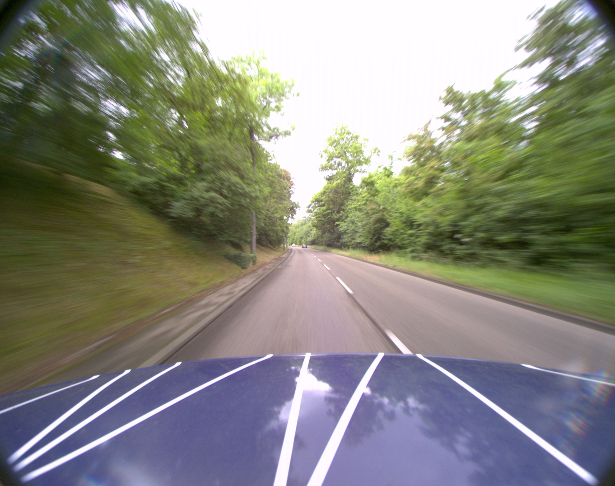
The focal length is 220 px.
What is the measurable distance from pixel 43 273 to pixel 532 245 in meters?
11.9

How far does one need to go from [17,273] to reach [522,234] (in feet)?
39.8

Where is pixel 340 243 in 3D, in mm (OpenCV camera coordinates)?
(5316, -354, 35633)

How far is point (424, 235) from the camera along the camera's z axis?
10.9 metres

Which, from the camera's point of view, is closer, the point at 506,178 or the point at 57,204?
the point at 57,204

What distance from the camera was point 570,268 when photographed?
17.6ft

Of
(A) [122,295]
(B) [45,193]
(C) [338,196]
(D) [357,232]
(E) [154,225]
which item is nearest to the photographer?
(A) [122,295]

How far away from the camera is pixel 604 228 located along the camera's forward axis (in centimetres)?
536

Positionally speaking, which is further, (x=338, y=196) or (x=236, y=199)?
(x=338, y=196)

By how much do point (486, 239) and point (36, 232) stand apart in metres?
13.2

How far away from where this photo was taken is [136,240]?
24.3 ft

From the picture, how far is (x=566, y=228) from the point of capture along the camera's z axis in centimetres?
572

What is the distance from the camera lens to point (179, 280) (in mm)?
6847

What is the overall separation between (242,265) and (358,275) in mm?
6101

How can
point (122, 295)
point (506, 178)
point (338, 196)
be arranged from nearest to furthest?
point (122, 295) → point (506, 178) → point (338, 196)

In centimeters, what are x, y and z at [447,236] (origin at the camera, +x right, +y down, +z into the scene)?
(599, -38, 934)

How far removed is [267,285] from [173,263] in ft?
11.6

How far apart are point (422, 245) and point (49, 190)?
14923mm

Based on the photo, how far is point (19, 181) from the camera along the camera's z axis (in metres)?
5.92

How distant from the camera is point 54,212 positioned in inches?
235

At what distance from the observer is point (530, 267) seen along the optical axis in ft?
21.3

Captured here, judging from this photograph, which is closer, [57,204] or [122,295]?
[122,295]

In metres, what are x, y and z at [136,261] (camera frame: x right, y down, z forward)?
(-5.05, 0.47, 6.32)
